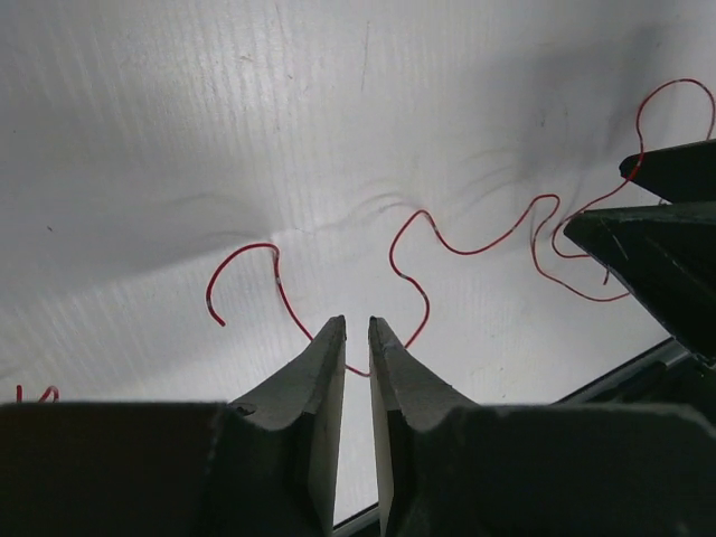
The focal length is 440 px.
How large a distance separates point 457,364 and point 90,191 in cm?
21.4

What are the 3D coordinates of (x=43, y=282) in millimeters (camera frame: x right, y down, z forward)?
(-108, 0, 145)

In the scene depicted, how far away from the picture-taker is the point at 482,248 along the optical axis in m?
0.235

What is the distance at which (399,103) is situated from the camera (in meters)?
0.175

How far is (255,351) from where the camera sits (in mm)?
197

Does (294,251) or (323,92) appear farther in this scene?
(294,251)

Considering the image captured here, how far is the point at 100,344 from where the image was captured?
0.163 metres

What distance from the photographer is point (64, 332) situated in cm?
15.6

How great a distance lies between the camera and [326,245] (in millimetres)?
190

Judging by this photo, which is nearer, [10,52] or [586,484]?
[586,484]

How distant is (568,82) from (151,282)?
214mm

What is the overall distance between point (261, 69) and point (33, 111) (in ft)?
0.229

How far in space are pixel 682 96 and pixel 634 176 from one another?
6.7cm

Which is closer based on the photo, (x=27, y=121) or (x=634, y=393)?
(x=27, y=121)

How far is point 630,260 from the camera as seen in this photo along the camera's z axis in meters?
0.183

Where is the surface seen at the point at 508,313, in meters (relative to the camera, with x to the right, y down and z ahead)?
(0.094, 0.020, 0.271)

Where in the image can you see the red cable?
[468,253]

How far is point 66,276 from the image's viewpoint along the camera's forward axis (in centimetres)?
14.8
